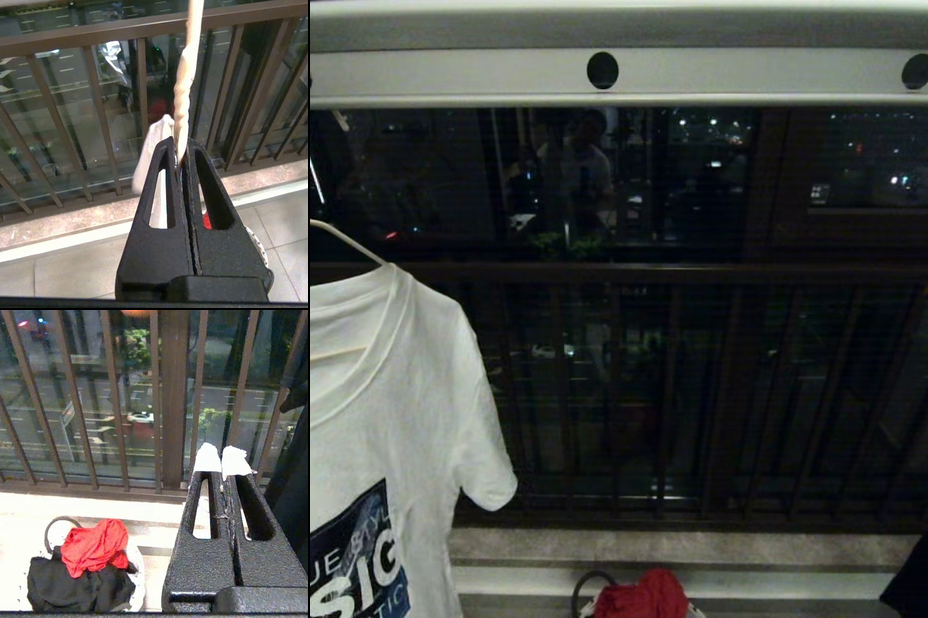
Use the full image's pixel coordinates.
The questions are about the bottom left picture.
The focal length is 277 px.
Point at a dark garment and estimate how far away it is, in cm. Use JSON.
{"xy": [79, 584], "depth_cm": 82.4}
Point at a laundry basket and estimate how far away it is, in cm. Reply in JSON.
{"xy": [137, 584], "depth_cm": 87.0}
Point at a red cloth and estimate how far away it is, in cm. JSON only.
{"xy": [95, 543], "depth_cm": 87.6}
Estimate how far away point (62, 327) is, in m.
0.77
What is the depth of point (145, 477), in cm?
113.3
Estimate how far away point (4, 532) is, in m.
1.26
